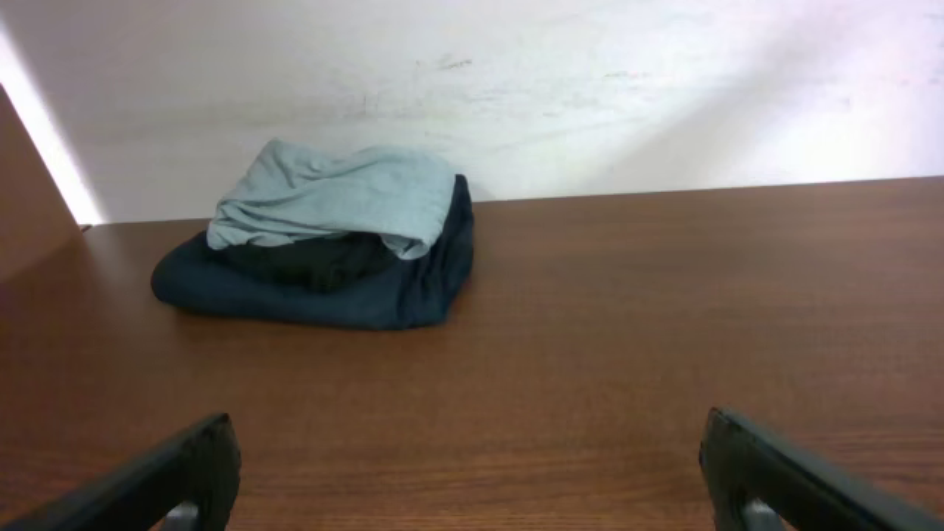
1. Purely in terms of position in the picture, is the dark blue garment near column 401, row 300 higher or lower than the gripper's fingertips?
In the picture, the dark blue garment near column 401, row 300 appears higher than the gripper's fingertips.
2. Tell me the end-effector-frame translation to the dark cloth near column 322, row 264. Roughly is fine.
It's 13 centimetres to the left, 11 centimetres down and 29 centimetres forward in the gripper's frame.
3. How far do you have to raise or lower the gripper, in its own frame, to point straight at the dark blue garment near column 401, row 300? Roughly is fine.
You'd move 13 centimetres down.
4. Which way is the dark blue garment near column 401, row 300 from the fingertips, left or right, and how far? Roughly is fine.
Close to 6 centimetres to the left.
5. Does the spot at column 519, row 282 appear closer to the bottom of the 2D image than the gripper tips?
No.
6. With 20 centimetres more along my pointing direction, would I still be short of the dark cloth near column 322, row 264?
Yes
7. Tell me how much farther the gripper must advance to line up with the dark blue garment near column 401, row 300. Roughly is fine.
Roughly 27 centimetres.
